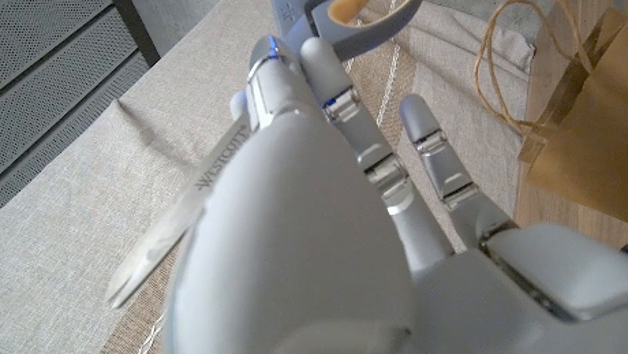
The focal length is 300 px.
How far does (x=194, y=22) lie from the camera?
1387 mm

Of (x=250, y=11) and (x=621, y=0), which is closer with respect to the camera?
(x=621, y=0)

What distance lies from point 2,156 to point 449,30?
1.518 metres

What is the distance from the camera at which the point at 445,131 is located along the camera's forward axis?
0.641m

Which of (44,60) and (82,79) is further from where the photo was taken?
(82,79)

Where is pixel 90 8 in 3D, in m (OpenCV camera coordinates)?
(-0.850, -0.592, 1.318)

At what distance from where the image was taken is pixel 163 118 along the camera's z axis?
26.18 inches

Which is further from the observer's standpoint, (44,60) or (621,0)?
(44,60)

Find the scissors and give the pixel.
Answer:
(325, 23)

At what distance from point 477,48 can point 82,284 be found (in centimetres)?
94.9

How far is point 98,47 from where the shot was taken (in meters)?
1.391

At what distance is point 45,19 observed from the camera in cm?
119.5

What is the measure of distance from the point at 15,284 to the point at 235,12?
27.54 inches

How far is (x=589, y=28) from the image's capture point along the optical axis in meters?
0.517

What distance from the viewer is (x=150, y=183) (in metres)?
0.571

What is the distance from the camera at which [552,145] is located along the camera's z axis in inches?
8.45

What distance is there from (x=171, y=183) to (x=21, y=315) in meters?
0.253

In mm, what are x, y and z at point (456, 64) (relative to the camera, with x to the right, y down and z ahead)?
(372, -265, 765)
